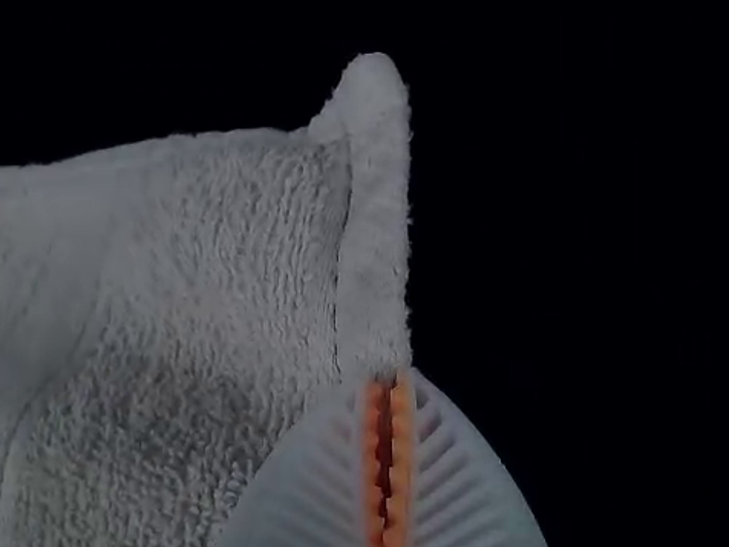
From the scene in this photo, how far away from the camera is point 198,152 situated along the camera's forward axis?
0.17 meters

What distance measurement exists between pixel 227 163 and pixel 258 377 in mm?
44

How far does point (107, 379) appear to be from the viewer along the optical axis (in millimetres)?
156

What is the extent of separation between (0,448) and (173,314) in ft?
0.15

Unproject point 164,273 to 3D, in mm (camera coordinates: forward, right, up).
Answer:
(161, -39, 0)

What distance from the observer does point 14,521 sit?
14.8 centimetres

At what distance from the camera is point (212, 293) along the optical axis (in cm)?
15.7

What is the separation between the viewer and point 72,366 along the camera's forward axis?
0.521 feet

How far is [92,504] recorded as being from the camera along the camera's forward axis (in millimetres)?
147

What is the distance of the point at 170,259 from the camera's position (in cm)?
16.2

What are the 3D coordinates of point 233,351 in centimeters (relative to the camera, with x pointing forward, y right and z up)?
(15.1, -2.4, -1.4)

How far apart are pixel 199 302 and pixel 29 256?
0.04 meters

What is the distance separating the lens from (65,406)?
15.5 cm

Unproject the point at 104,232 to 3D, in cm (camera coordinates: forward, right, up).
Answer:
(16.8, -5.3, 0.8)

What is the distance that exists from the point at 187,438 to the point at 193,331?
0.02 meters

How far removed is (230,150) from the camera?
0.17 m

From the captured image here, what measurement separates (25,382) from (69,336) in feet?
0.05

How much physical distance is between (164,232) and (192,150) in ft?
0.06
